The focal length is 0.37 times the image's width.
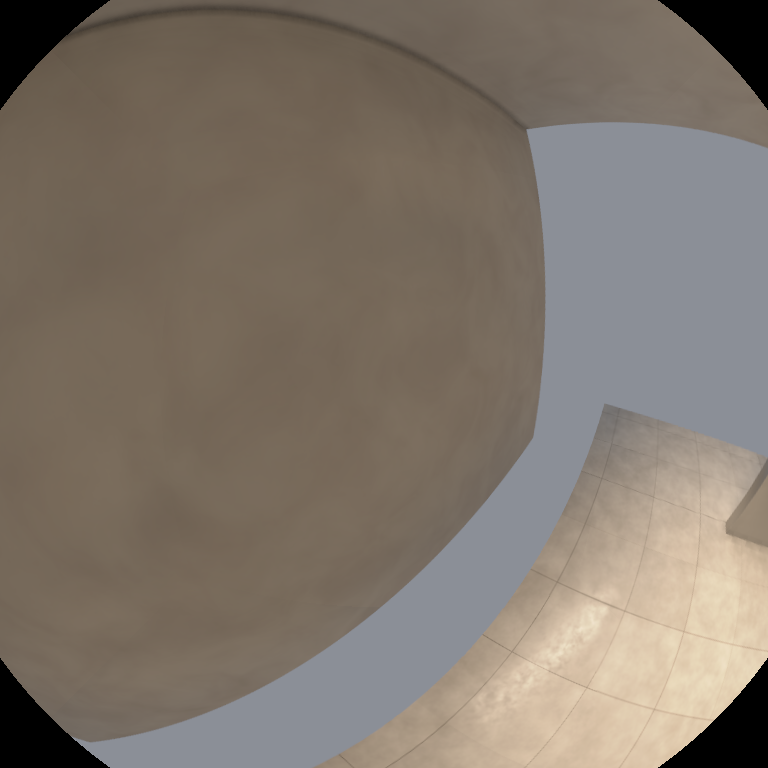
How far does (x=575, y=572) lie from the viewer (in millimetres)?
1164

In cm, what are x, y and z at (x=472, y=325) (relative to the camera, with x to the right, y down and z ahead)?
(37.3, -24.7, 114.3)

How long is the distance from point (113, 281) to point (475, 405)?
140.2 cm

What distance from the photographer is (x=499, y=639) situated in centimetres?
96.3

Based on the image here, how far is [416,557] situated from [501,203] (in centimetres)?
190.3

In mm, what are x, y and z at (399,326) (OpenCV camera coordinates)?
(47, -176, 856)

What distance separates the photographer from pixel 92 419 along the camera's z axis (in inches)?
13.59

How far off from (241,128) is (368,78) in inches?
18.97

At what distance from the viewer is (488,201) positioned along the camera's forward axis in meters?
1.04

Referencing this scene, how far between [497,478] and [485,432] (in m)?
0.64

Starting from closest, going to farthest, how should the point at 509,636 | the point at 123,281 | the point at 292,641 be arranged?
1. the point at 123,281
2. the point at 292,641
3. the point at 509,636

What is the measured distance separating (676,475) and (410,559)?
7.708 feet

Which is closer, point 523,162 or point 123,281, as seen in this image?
point 123,281

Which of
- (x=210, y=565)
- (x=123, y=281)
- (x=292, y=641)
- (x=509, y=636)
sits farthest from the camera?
(x=509, y=636)

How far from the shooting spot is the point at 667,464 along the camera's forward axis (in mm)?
1534

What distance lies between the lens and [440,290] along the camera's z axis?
94.9 cm

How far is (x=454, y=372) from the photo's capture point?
112.5 centimetres

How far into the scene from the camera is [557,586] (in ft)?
3.71

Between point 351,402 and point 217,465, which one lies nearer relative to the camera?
point 217,465

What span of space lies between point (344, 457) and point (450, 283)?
707 millimetres

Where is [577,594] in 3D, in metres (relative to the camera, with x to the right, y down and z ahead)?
(1.104, 1.201, 1.035)

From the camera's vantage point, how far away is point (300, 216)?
55.7cm

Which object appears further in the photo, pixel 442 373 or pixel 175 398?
pixel 442 373
